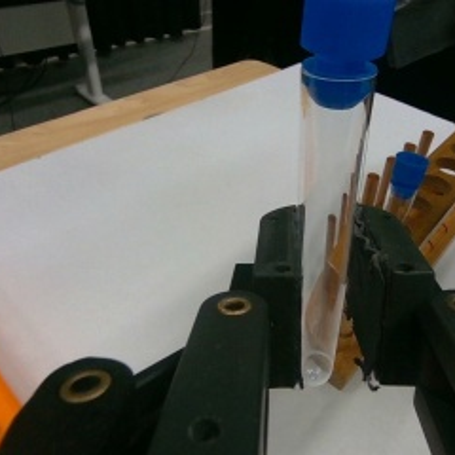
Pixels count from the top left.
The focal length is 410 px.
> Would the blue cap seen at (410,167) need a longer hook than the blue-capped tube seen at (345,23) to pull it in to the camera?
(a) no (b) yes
(b) yes
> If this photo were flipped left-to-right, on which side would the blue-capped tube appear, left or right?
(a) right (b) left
(b) left
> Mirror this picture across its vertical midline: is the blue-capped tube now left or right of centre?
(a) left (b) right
(a) left
